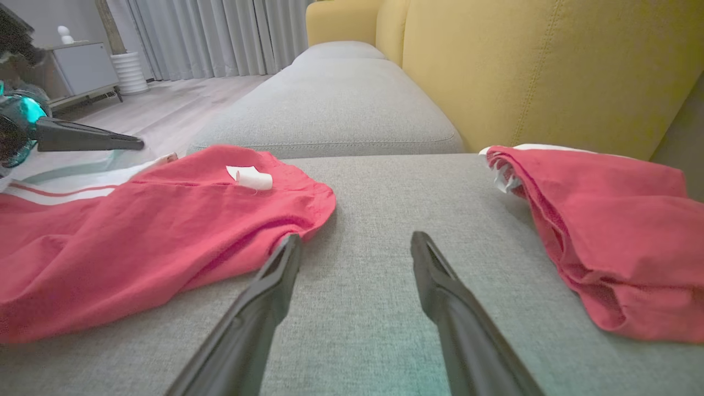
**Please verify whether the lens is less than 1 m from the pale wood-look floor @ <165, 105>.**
no

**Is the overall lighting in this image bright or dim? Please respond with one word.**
Bright

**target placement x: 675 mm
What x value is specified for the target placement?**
The specified target placement x value is 675 mm.

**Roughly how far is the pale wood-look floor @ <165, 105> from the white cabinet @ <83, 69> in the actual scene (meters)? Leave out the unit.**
0.607

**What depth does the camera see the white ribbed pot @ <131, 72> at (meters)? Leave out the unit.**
2.460

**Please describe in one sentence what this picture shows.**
A gripper is positioned above a grey sofa seat with red fabric items lying on either side, while a yellow backrest, curtains and a cabinet appear in the background.

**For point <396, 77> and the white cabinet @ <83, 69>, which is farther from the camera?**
white cabinet @ <83, 69>

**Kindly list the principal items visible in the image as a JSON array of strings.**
["red fabric items", "grey sofa seat", "yellow sofa backrest", "gripper fingers", "grey curtains", "cabinet", "white ribbed pot", "floor"]

